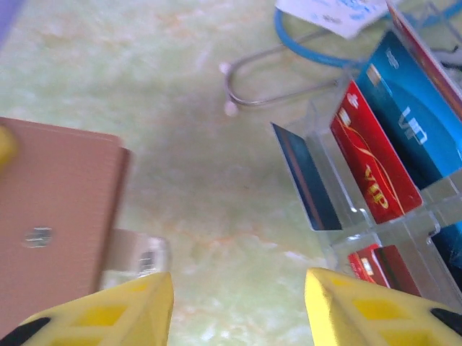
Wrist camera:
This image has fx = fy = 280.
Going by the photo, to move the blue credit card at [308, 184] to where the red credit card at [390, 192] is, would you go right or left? right
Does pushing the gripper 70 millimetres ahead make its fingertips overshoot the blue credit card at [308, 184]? no
